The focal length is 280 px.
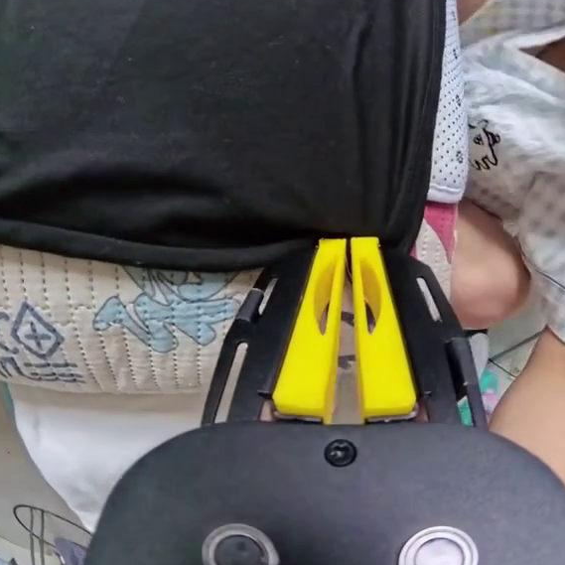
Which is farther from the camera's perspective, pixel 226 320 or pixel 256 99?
pixel 226 320

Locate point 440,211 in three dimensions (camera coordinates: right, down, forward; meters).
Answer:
(0.132, -0.058, 0.202)

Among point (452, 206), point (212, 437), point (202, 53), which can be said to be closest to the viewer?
point (212, 437)

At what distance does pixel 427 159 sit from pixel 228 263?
0.163 meters

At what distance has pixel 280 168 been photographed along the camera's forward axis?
14.9 centimetres

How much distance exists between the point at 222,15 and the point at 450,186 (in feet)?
0.685

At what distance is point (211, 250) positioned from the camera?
156mm

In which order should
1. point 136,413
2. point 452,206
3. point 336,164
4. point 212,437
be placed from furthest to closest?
point 136,413 → point 452,206 → point 336,164 → point 212,437

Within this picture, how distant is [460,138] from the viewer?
18.6 centimetres

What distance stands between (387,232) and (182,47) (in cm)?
17.6

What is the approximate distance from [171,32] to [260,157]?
0.296ft

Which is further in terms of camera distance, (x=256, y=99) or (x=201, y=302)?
(x=201, y=302)

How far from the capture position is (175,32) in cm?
10.8

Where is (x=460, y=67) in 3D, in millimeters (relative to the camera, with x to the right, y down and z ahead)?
(163, -206, 175)

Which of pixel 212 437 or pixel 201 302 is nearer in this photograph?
pixel 212 437

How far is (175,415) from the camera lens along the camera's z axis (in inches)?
11.61

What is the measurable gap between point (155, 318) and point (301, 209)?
0.362 ft

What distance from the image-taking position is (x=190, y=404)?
30.3cm

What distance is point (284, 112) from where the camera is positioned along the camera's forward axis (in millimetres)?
140

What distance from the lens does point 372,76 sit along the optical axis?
0.148 meters

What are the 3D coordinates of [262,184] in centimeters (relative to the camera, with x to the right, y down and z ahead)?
(-1.2, -5.3, 14.8)

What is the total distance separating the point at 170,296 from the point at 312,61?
165 mm

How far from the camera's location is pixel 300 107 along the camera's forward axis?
0.142m
